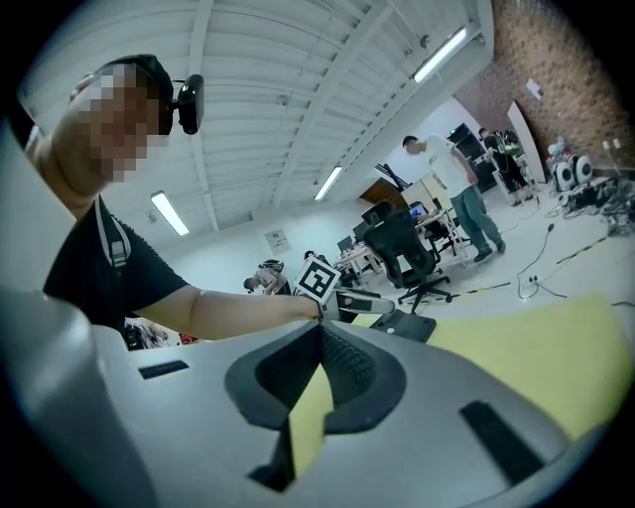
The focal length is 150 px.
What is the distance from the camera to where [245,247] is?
10.860 ft

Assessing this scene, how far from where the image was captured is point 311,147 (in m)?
2.535

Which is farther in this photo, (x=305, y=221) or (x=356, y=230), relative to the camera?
(x=305, y=221)

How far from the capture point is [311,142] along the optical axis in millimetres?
2403

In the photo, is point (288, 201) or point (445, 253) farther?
point (288, 201)

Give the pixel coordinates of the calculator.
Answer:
[407, 325]

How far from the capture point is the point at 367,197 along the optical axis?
18.513 feet

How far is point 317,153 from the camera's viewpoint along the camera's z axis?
278.9 cm

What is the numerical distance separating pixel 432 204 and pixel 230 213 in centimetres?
608.2

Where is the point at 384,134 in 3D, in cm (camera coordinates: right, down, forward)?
(148.0, -266.1, 271.4)

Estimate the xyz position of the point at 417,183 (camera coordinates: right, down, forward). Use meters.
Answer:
(3.393, -2.385, 4.367)

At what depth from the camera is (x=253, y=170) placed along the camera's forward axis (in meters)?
2.386

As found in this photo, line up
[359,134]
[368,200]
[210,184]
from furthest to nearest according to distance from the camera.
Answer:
[368,200]
[359,134]
[210,184]

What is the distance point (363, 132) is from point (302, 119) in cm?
158.8

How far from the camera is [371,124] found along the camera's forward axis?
2469mm

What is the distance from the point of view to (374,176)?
14.812 feet

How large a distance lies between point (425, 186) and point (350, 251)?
3.742 meters

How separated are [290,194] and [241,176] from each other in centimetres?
161.1
